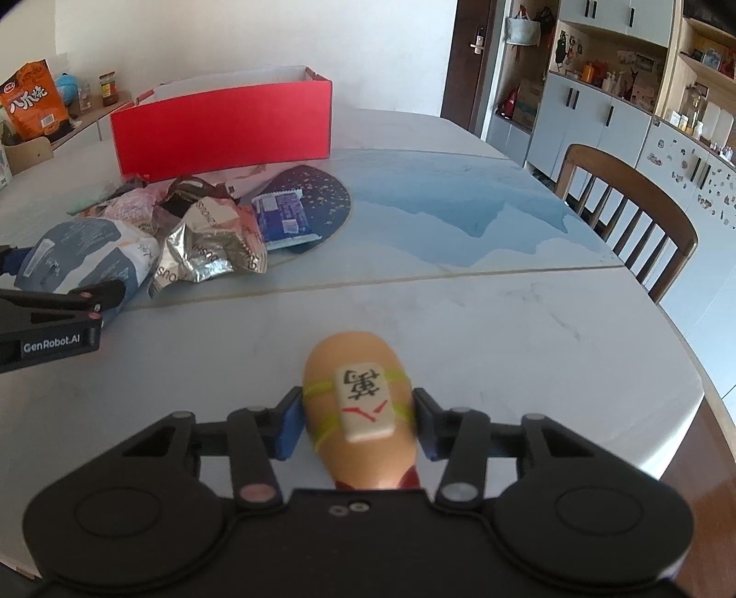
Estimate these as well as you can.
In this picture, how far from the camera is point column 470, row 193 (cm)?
37.8 cm
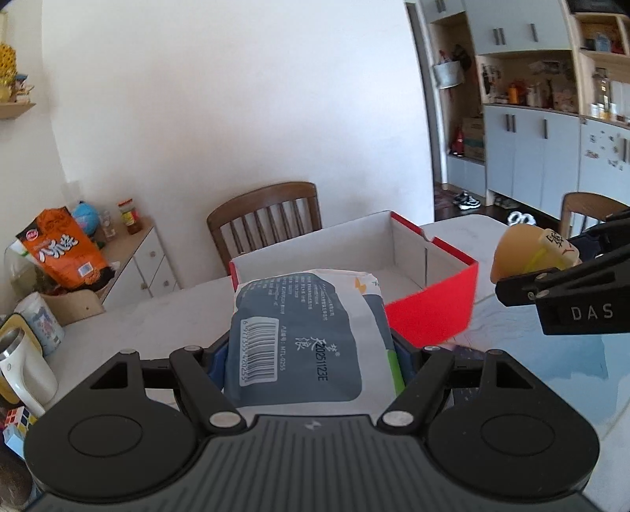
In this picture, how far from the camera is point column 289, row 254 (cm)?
46.0 cm
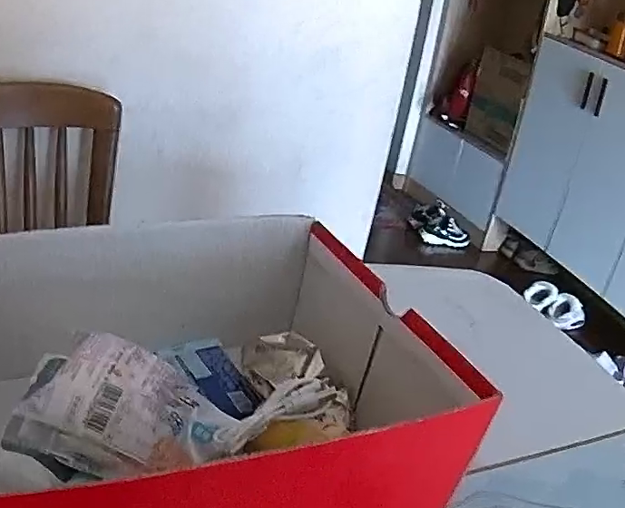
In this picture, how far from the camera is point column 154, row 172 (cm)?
125.5 cm
